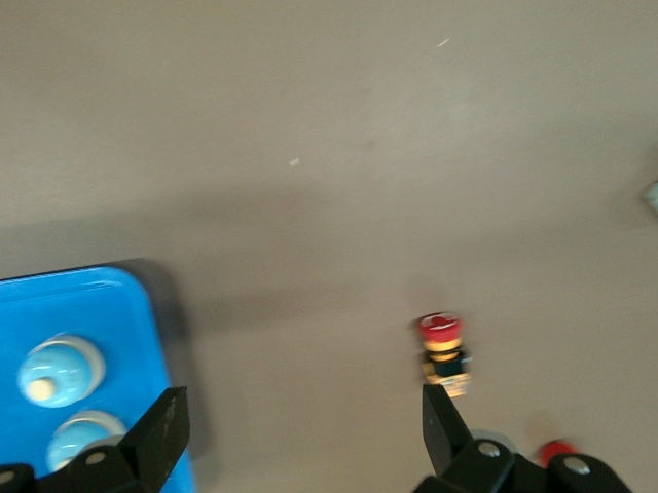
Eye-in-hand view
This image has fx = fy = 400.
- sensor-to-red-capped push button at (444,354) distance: 0.378 m
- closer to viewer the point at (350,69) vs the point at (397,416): the point at (350,69)
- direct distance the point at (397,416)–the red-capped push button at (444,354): 0.094 m
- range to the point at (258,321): 0.389 m
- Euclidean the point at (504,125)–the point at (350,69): 0.151 m
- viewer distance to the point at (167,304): 0.381 m
